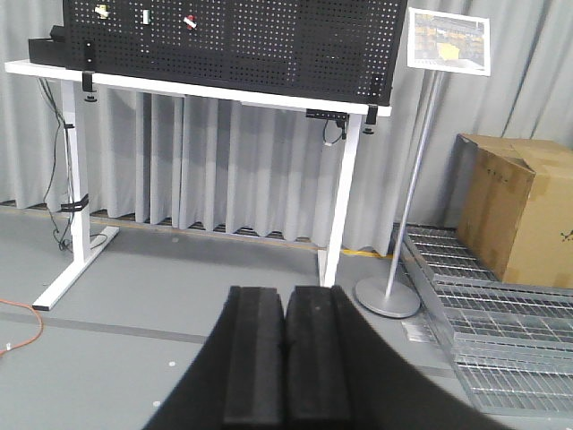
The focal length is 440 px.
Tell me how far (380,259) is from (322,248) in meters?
0.300

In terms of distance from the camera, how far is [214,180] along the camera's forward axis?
7.300ft

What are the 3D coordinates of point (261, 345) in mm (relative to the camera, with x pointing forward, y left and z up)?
(94, 5, -30)

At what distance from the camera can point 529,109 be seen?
2.196 metres

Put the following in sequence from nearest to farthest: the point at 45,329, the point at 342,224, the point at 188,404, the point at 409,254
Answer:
the point at 188,404
the point at 45,329
the point at 342,224
the point at 409,254

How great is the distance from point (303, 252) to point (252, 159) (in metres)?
0.538

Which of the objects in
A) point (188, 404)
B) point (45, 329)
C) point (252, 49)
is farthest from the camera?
point (45, 329)

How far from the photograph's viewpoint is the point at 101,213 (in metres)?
2.366

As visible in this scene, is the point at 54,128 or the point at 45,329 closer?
the point at 45,329

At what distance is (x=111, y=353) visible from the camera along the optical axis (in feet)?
4.778

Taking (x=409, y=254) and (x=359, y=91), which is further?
(x=409, y=254)

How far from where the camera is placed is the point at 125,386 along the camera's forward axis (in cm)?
133.5

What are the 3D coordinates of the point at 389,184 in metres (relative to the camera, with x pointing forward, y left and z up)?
(2.166, -0.503, 0.088)

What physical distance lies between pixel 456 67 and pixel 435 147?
80.2cm

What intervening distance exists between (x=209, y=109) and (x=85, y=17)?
0.817 m

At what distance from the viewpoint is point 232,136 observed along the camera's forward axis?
2.130 m

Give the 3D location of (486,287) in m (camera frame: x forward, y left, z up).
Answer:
(1.760, -0.789, -0.334)

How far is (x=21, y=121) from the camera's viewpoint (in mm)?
2191

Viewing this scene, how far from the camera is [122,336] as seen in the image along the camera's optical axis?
154.0 cm

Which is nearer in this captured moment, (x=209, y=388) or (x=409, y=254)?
(x=209, y=388)

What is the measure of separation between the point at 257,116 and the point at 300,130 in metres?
0.217

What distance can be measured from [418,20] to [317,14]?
0.429 m

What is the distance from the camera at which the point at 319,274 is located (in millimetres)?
2084
